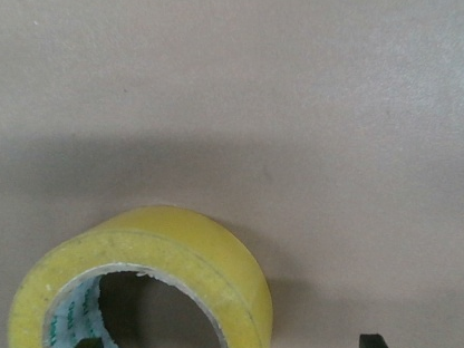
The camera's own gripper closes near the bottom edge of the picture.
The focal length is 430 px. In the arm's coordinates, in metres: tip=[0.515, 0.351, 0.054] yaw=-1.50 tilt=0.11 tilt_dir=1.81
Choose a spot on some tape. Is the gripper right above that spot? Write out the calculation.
Tape: pixel (225, 286)
Spot straight below the gripper: (233, 343)
Gap right in the image ≈ -0.002 m
Gap up in the image ≈ 0.023 m
Image right, in the arm's axes = (cos(yaw), sin(yaw)) = (cos(-1.50), sin(-1.50)) = (0.071, -0.997)
Image up, in the arm's axes = (-sin(yaw), cos(yaw)) = (0.997, 0.071)
Move = gap right * image right + gap up * image up = -0.002 * (0.071, -0.997) + 0.023 * (0.997, 0.071) = (0.023, 0.004) m
Goal = tip + move = (0.515, 0.351) + (0.023, 0.004) = (0.538, 0.355) m
Distance to move = sqrt(0.023^2 + 0.004^2) = 0.023 m
Lined up (within 0.02 m)? 0.023 >= 0.02, so no
